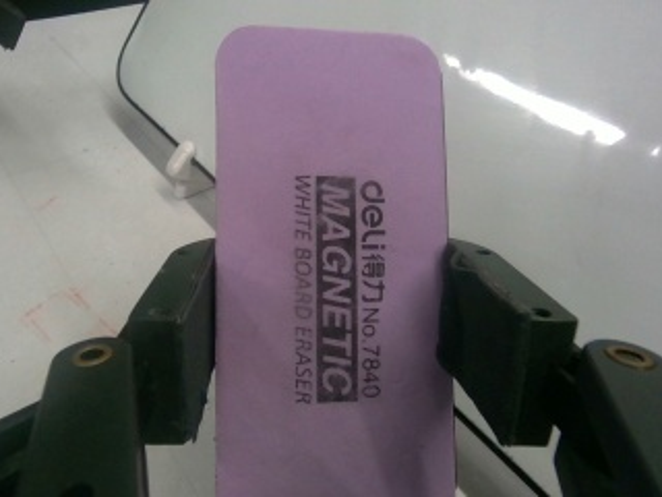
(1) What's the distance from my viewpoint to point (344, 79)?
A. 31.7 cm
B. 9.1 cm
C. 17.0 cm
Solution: B
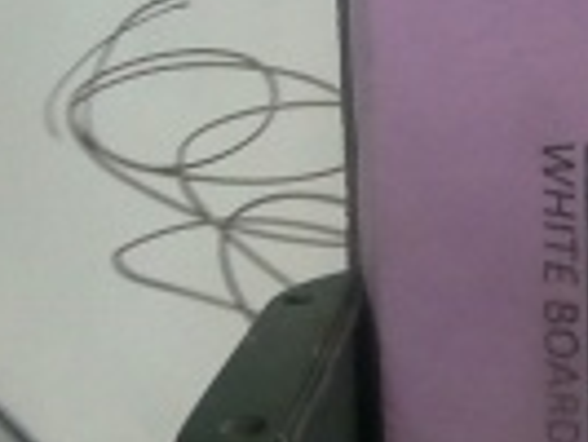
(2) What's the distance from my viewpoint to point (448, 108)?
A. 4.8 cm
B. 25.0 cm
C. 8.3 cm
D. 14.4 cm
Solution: C
